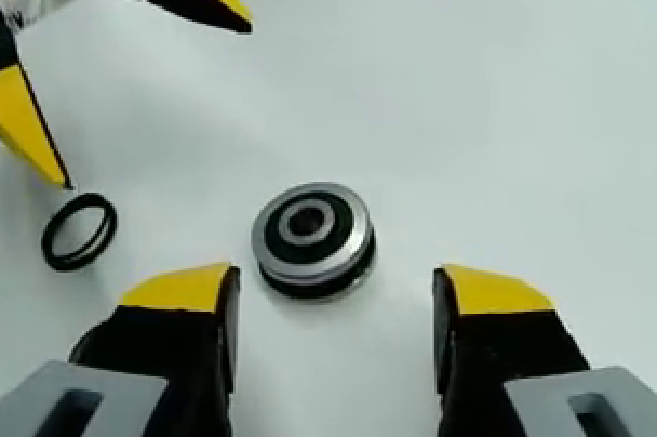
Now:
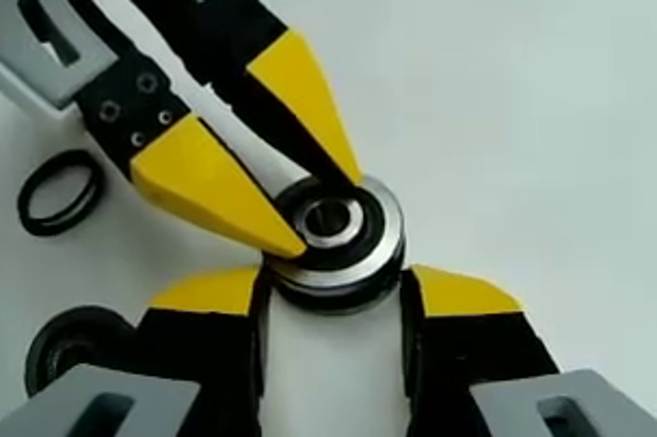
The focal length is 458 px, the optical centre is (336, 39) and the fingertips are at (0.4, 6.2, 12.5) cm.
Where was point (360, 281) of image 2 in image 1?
[335, 269]
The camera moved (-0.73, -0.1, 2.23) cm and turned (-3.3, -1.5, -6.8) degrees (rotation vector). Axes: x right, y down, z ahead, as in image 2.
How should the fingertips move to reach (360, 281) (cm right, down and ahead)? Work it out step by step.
Match in image 1: (335, 269)
Lens distortion: large, but it mostly cancels out here
With the camera's turn undone = (335, 269) rotated by (3.3, 1.5, 6.8) degrees = (322, 236)
Disparity in y = 236 - 281 = -45 px
Pixels from centre = 236 - 39 = 197 px
Depth = (focal length * move down - pixels from centre * move ahead) / disparity = (458 * (-0.1) - 197 * 2.23) / (-45) = (-45.8 - 439.31) / (-45) = -485.11 / (-45) = 10.8 cm
Right of the camera ~ 0.6 cm
Down from the camera ~ 6.3 cm
From the fingertips = (right, down, depth) - fingertips = (0.6, 6.3, 10.8) - (0.4, 6.2, 12.5) = (0.2, 0.1, -1.7) cm
Between the fingers? yes
